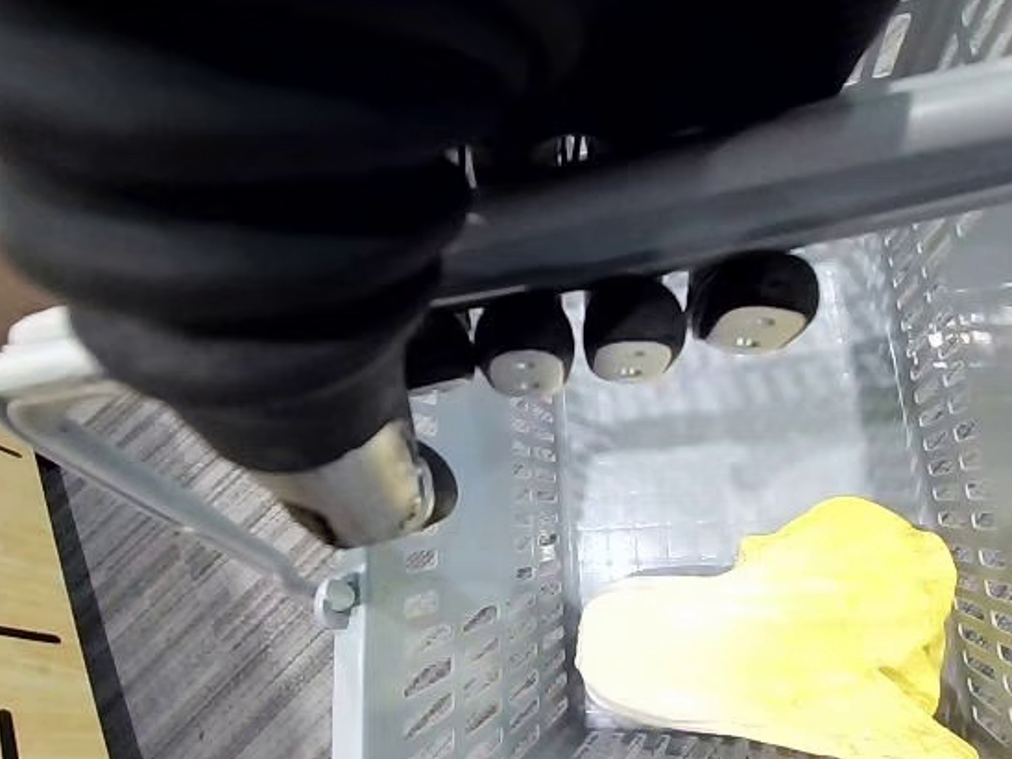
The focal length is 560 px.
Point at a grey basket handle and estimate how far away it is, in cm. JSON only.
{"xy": [780, 161], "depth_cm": 7.3}
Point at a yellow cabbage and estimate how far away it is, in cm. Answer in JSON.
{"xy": [780, 641], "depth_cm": 26.4}
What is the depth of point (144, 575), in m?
0.958
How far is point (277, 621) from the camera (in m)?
0.849
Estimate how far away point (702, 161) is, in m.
0.075
